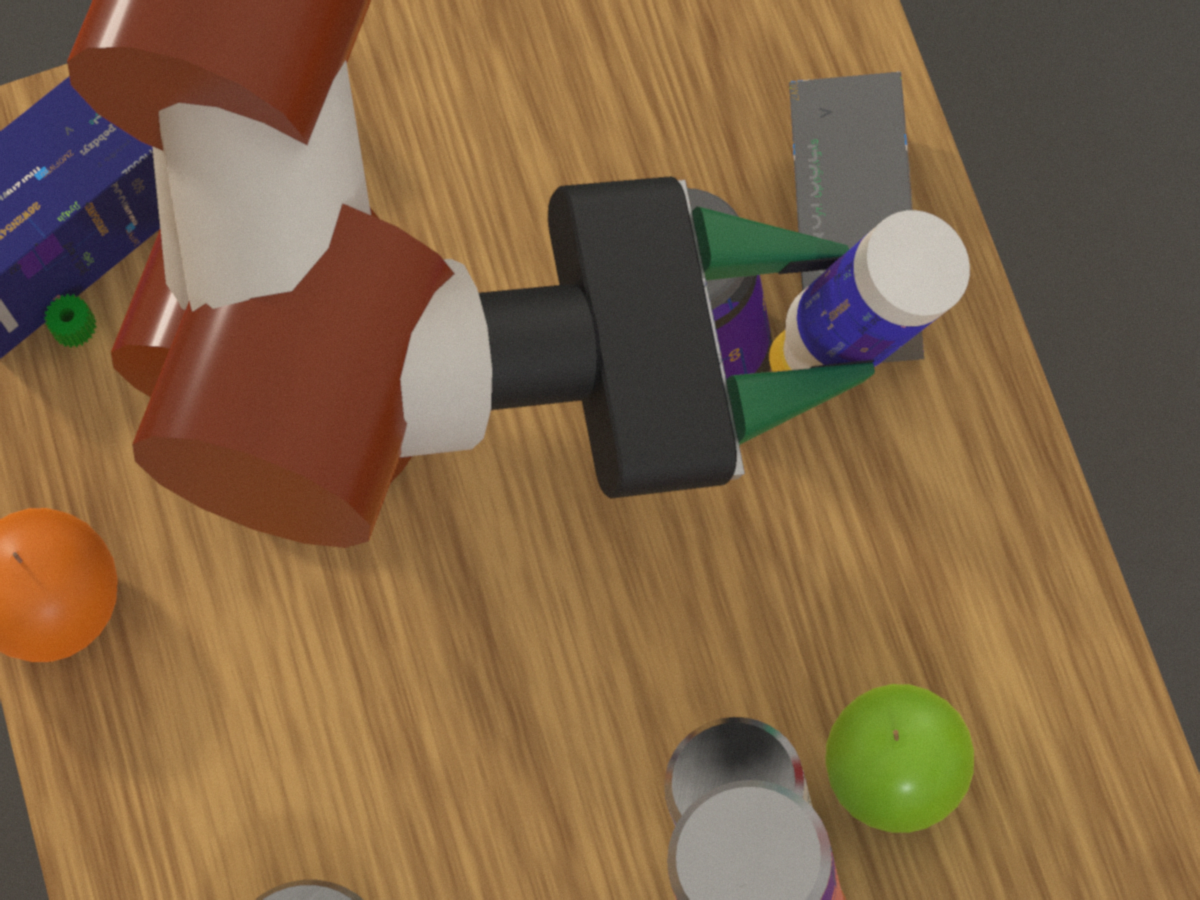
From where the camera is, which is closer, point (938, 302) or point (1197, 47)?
point (938, 302)

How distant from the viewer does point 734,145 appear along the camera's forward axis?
188.9cm

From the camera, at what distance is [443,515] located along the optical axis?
72.03 inches

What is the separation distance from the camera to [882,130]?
1.792 m

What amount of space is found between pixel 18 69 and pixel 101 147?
90.8 cm

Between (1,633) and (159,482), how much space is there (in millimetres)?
379

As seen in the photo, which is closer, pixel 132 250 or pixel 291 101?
pixel 291 101

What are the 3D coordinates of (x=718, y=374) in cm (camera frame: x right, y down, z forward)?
(5.0, -3.2, 145.3)

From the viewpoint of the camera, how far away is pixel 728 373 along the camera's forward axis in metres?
1.783

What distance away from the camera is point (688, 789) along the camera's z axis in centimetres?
163.0

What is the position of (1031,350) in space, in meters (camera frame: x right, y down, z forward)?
(0.226, -0.052, 1.823)

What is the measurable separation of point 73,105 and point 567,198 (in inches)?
19.55

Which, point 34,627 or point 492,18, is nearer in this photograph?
point 34,627

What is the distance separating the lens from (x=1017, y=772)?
1740 mm

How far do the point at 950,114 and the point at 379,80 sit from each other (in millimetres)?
787

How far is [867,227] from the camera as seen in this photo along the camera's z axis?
5.816 feet

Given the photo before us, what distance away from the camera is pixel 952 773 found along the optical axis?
5.535 ft
